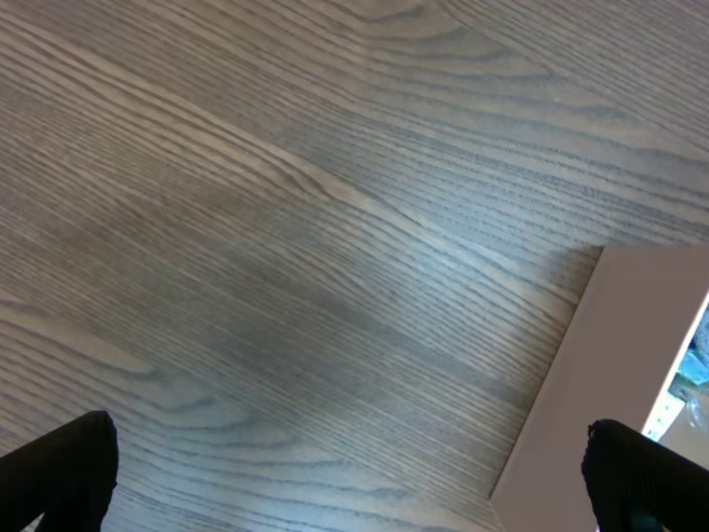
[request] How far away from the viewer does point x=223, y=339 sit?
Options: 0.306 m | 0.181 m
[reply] 0.306 m
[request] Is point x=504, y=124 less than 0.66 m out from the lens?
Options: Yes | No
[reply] Yes
